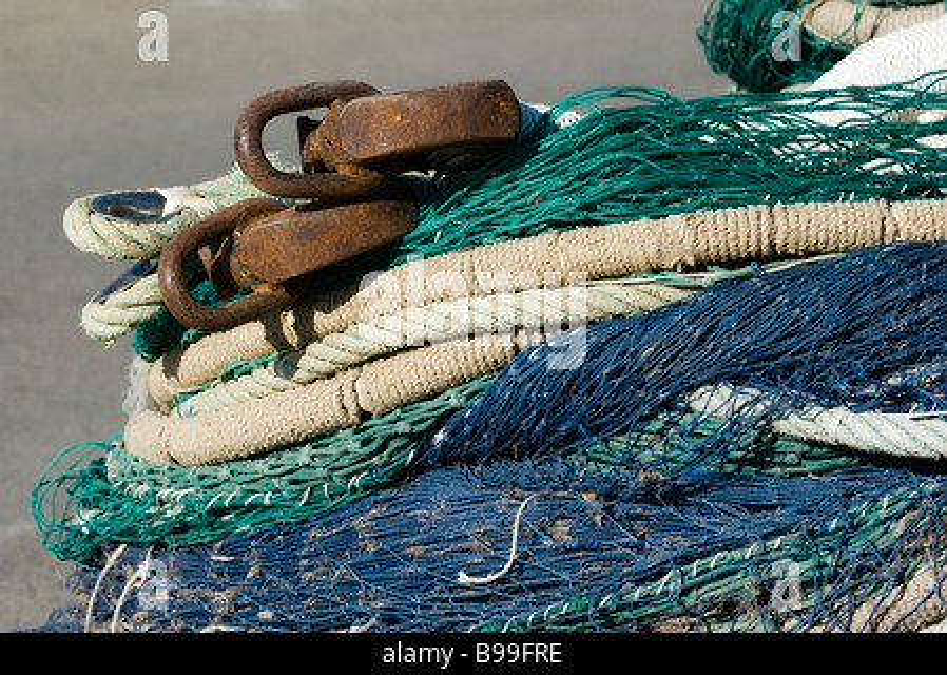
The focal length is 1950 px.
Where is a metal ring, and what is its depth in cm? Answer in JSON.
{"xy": [300, 180], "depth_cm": 176.4}
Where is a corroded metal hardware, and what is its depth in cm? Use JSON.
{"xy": [376, 133], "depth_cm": 175.0}
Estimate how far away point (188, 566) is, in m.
2.001
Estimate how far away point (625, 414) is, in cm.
178.6
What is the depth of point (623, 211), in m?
1.816
